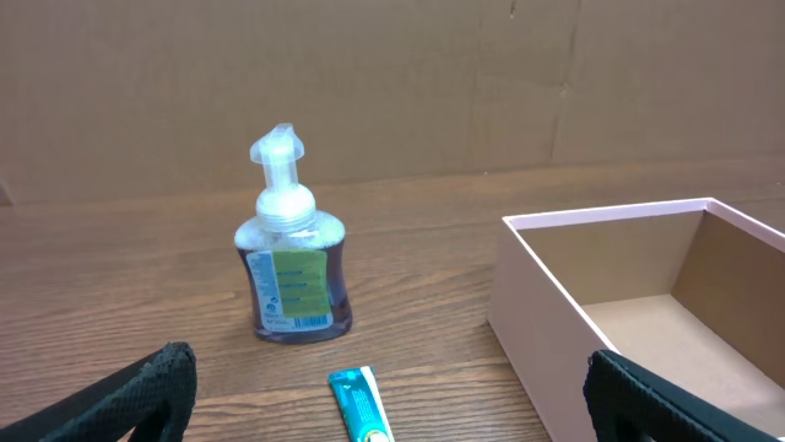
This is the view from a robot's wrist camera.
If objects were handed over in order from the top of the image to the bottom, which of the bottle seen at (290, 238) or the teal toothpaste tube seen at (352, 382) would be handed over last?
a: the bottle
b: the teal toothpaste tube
b: the teal toothpaste tube
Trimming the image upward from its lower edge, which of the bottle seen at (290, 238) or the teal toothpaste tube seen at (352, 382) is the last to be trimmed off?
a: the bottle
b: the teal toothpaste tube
a: the bottle
